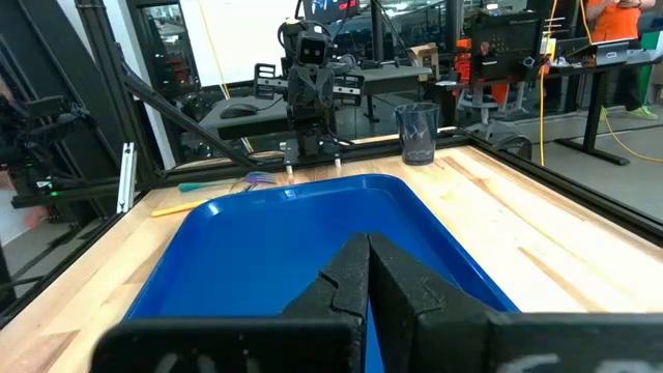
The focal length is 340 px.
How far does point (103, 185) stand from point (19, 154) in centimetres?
15.4

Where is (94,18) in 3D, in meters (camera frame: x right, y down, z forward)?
(-0.441, -0.304, 0.597)

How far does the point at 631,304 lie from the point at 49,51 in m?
3.269

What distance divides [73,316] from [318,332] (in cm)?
46.1

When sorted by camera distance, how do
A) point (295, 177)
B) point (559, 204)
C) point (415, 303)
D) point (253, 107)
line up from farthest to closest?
point (253, 107) > point (295, 177) > point (559, 204) > point (415, 303)

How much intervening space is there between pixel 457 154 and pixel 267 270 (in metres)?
0.501

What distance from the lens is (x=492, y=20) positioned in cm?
206.7

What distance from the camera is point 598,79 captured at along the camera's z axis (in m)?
2.703

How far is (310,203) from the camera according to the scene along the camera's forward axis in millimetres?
568

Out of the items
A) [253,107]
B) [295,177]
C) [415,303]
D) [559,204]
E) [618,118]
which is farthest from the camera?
[618,118]

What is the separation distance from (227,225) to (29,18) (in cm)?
284.4

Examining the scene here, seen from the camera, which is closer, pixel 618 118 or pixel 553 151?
pixel 553 151

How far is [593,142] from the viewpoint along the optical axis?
9.656 ft

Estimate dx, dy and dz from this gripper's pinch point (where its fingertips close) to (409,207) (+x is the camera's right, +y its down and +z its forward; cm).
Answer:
(9.2, 1.2, 37.4)

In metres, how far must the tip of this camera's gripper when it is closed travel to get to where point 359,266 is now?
0.033

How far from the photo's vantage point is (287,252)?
1.447ft

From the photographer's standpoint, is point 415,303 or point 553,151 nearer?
point 415,303

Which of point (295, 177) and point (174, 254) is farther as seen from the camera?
point (295, 177)

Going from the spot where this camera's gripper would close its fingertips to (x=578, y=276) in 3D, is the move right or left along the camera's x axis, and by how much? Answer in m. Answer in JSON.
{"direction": "right", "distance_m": 0.237}

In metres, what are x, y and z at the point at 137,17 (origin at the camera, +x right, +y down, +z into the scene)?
(-1.928, -1.621, 3.162)

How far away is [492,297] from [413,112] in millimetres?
443

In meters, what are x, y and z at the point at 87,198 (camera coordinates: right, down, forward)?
(-0.553, 0.026, 0.727)

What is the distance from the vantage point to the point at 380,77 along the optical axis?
1.131m

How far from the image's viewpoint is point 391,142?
817 mm

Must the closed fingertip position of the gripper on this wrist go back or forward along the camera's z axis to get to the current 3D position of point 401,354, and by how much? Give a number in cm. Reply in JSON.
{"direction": "back", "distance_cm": 4.1}

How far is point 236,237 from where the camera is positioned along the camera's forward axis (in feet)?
1.608

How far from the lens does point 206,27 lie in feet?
9.382
